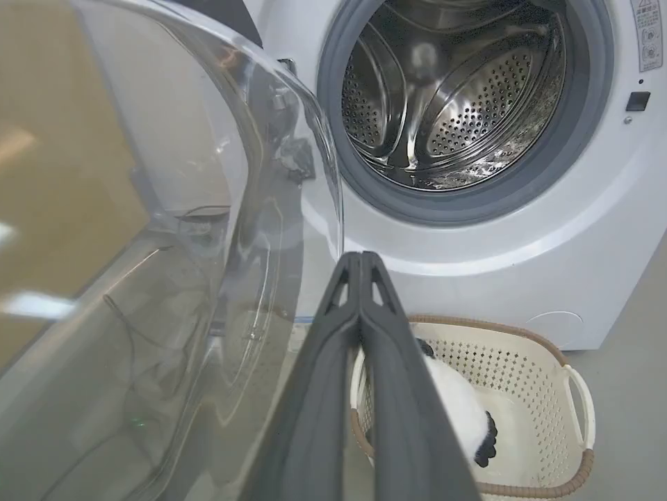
Q: Depth reading at the point at (483, 251)? A rough figure will do. Say it as you would aloud.
A: Four hundred ninety-nine millimetres.
Q: Does the point at (471, 393) appear closer to the camera than the point at (633, 143) in this picture? Answer yes or no.
A: No.
Q: Is the point at (528, 334) at less than 340 millimetres from the camera? Answer yes or no.
A: No.
Q: the depth at the point at (599, 210)? A rough figure will do. Say it as you would aloud.
A: Four hundred twenty-five millimetres.
Q: how far apart the point at (633, 143) and the point at (599, 210)
A rough figure will do. Say it as you would aloud.
A: Ninety-three millimetres.
Q: Estimate depth: the point at (503, 77). A rough figure will do. Say it as you would aloud.
A: Six hundred forty-one millimetres.
Q: The point at (483, 251) to the point at (471, 393), how far? A rough figure will do. Say it as you would aloud.
A: Two hundred nine millimetres.
Q: How far does the point at (461, 234) lie from the point of view of this shot? A rough figure will do. Say it as you would aloud.
A: Four hundred eighty-eight millimetres.
